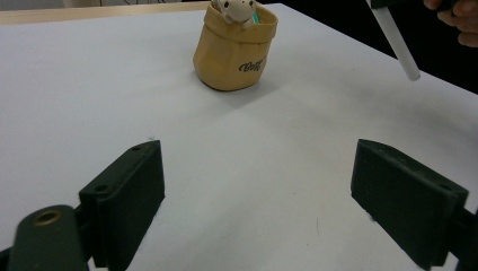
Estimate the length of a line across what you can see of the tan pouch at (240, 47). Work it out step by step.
True span ≈ 7.3 cm
Endpoints: (201, 37), (266, 55)
Apparent span = √((266 - 201)² + (55 - 37)²) = 67 px
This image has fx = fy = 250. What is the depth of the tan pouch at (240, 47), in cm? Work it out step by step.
Distance from the camera = focal length × true span / apparent span = 250 × 7.3 / 67 = 27.2 cm
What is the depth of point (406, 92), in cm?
39.2
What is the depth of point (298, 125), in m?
0.263
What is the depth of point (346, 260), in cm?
16.4
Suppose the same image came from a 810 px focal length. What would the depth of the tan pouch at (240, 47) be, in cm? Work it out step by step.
Distance from the camera = focal length × true span / apparent span = 810 × 7.3 / 67 = 88.3 cm
